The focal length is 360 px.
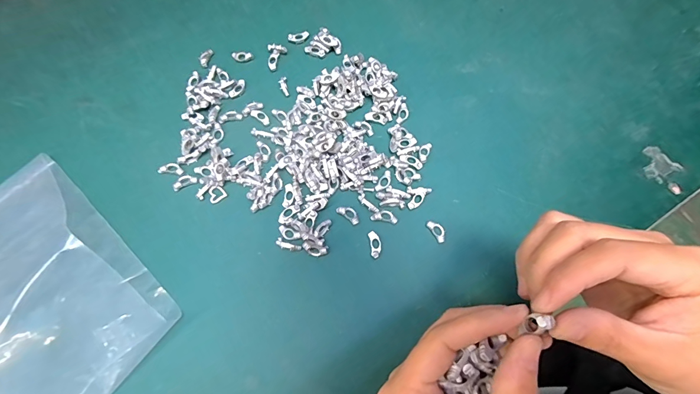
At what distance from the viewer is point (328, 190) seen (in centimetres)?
31.2

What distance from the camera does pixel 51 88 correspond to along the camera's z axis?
0.351 m

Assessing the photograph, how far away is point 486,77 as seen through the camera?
13.99 inches

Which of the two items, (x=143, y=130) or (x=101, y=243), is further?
(x=143, y=130)

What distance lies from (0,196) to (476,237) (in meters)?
0.405

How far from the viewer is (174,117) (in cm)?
33.7

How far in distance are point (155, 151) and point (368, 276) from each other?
0.729 ft

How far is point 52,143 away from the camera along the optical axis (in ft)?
1.091

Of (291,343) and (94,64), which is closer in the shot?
(291,343)

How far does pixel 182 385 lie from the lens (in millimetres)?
268

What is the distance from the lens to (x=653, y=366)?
0.499 ft

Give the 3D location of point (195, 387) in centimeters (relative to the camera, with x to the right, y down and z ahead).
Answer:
(-11.5, 14.1, 26.7)

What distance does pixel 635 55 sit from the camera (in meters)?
0.363

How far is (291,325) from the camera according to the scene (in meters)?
0.284

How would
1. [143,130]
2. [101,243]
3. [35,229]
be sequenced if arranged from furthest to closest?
[143,130], [101,243], [35,229]

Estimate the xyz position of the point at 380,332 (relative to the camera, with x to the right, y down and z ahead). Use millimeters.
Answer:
(24, 107, 283)

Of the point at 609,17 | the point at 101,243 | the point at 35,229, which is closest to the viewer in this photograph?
the point at 35,229

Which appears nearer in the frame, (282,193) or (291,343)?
(291,343)

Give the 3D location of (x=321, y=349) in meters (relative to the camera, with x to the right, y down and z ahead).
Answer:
(-0.022, 0.118, 0.279)

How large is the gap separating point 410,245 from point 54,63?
1.281 feet

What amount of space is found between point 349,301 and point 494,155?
184 mm

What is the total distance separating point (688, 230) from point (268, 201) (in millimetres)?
1335

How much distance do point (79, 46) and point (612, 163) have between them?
0.528 meters
